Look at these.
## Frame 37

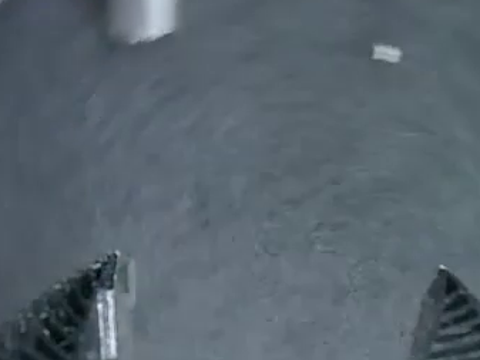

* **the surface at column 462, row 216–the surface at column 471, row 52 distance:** 54 millimetres
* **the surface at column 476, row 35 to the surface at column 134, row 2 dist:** 91 millimetres
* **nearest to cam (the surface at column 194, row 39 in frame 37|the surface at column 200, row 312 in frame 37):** the surface at column 194, row 39 in frame 37
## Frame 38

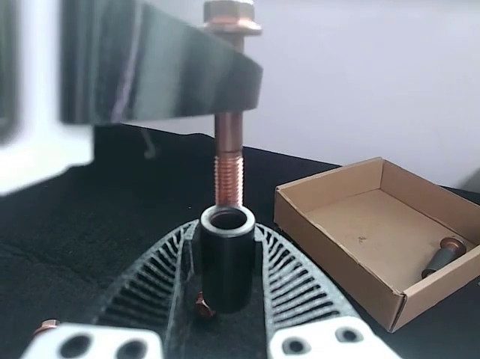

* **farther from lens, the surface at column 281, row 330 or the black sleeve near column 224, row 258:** the black sleeve near column 224, row 258
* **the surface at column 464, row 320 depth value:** 258 millimetres
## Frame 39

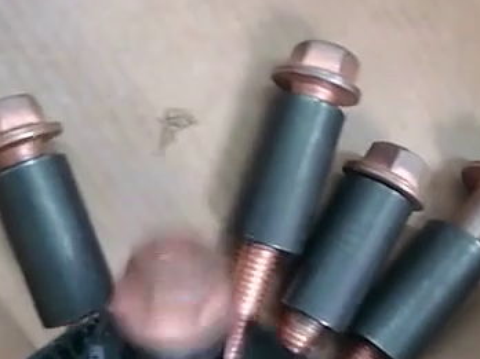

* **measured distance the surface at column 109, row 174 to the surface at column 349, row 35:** 72 millimetres
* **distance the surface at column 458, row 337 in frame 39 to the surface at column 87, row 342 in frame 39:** 92 millimetres
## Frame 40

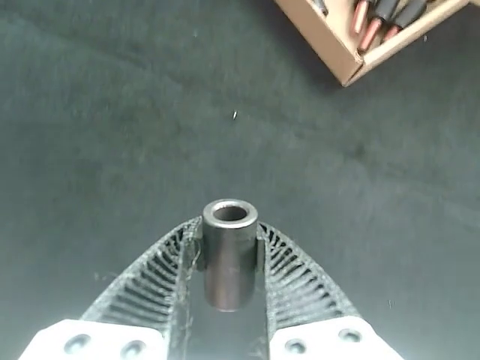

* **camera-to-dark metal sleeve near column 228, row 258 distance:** 120 millimetres
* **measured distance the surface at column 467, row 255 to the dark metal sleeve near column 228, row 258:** 248 millimetres
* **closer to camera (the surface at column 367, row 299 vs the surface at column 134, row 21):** the surface at column 367, row 299
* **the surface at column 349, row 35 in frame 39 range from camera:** 171 millimetres
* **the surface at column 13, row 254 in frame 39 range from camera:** 135 millimetres
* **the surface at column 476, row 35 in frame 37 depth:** 182 millimetres
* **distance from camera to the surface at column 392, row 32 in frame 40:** 290 millimetres
